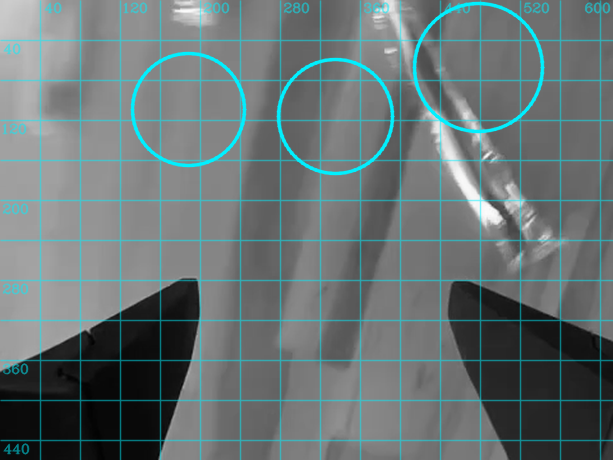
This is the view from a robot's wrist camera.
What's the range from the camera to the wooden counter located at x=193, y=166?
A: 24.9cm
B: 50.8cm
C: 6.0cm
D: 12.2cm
A

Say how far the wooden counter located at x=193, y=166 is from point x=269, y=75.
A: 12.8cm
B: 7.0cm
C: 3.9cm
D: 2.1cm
B

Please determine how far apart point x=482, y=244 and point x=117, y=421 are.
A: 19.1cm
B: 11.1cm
A

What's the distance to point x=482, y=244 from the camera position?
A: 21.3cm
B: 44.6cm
A

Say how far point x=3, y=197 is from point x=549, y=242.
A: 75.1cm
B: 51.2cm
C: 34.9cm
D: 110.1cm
C

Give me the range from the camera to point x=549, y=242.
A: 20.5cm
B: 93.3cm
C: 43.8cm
A

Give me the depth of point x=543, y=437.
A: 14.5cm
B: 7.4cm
B

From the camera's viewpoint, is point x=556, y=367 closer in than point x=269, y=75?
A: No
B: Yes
B

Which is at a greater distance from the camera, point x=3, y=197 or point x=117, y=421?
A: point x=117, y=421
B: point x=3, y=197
B

